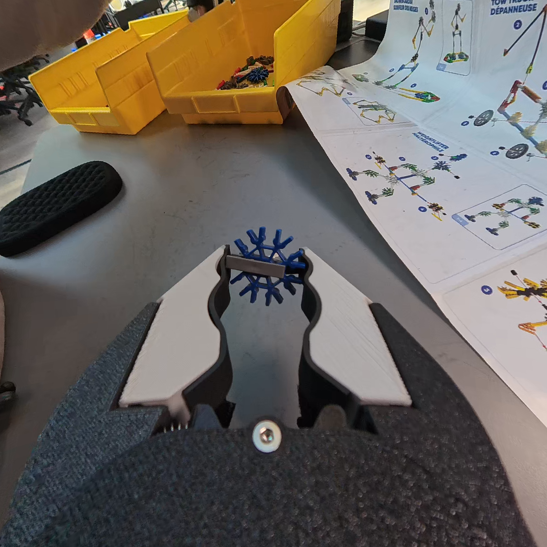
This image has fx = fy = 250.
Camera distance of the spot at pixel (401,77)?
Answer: 355mm.
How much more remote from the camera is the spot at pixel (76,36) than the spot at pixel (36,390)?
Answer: 111mm.
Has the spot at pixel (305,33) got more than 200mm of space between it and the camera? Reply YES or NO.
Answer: YES.
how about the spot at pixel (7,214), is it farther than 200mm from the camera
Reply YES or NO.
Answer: YES.
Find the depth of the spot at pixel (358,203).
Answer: 252mm.
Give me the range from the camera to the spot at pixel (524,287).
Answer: 176mm.
